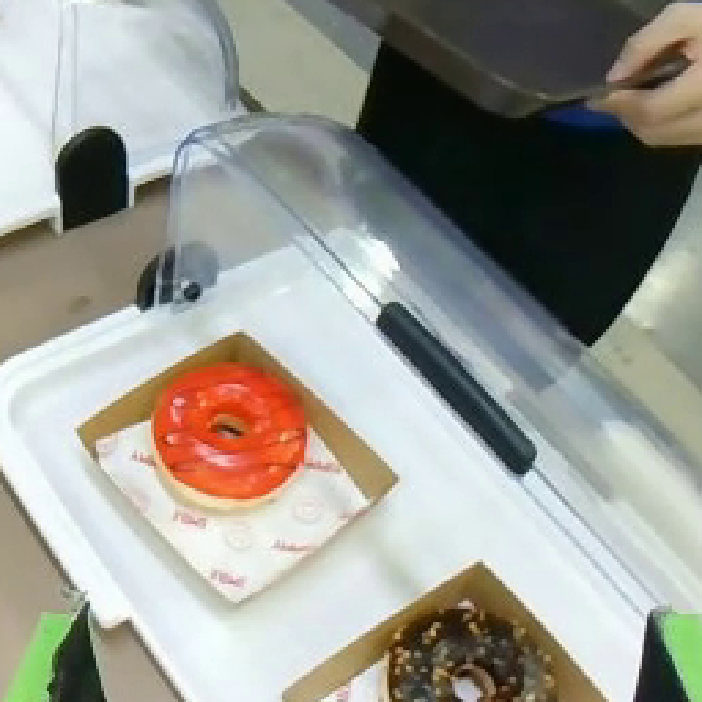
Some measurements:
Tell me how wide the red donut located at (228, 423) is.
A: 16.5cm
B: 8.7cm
B
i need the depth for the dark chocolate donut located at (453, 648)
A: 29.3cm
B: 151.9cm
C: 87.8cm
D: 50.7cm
D
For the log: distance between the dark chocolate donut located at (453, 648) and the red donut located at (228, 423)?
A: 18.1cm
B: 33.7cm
A
